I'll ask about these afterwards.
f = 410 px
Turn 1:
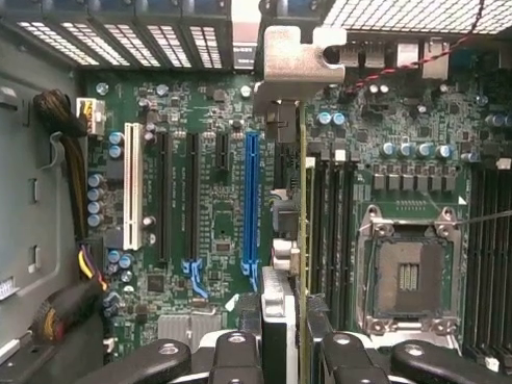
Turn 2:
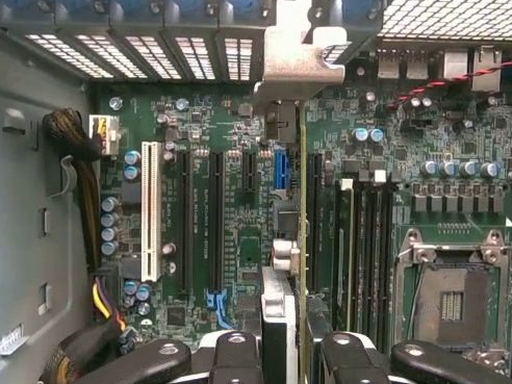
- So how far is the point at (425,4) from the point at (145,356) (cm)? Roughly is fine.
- 18 cm
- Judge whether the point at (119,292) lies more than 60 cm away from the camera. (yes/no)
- no
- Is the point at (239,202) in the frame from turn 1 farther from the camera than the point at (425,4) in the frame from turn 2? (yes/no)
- yes
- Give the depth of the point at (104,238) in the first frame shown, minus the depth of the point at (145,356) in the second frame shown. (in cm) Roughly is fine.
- 19 cm
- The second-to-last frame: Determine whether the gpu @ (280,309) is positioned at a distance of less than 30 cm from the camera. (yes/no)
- yes
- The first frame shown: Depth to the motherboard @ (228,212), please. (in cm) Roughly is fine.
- 29 cm
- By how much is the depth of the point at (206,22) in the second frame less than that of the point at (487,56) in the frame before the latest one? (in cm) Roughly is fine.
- 13 cm
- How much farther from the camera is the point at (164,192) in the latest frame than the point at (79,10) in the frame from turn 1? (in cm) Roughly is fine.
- 9 cm
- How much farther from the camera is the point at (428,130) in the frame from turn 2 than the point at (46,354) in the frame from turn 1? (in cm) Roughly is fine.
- 6 cm
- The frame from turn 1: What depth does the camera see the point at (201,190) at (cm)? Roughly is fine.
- 29 cm
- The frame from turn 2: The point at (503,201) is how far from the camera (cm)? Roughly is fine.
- 27 cm
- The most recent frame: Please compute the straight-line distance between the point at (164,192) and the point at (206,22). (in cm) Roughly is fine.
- 13 cm
